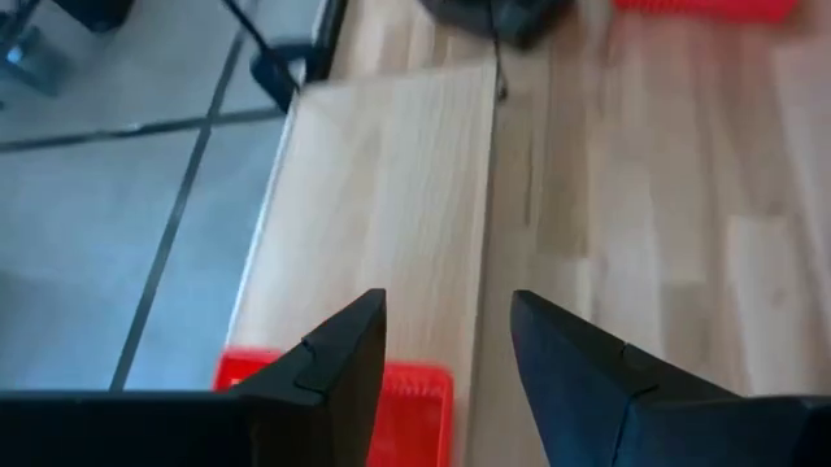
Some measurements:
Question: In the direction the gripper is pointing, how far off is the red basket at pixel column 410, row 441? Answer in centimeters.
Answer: Approx. 10.8 cm.

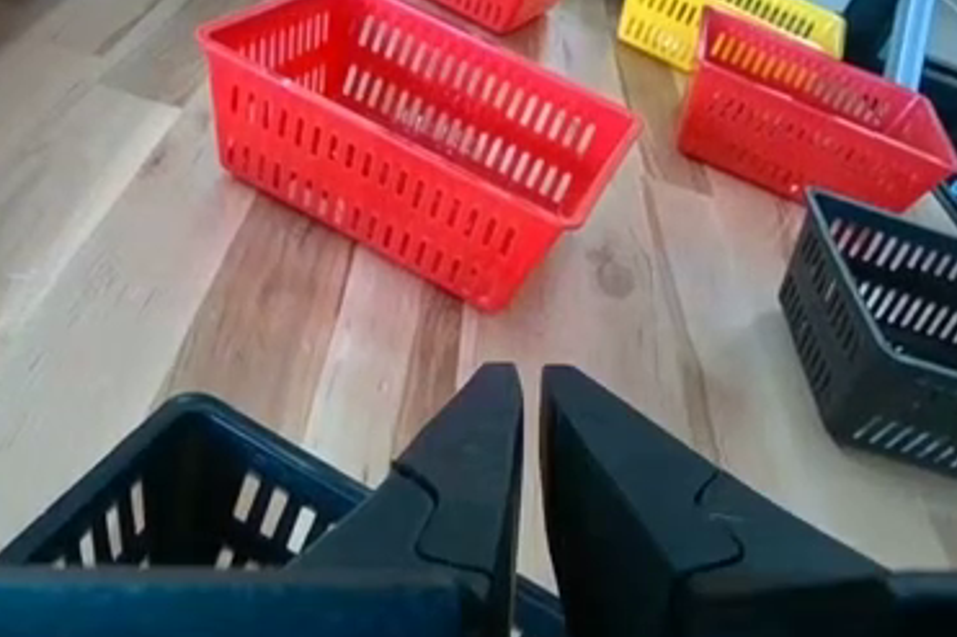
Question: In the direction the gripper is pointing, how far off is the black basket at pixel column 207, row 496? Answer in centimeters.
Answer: Approx. 5.3 cm.

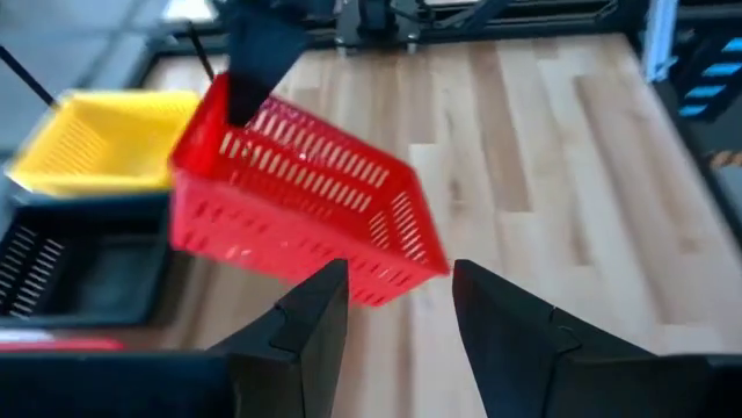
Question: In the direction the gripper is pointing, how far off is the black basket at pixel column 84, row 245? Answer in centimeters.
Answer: Approx. 27.0 cm.

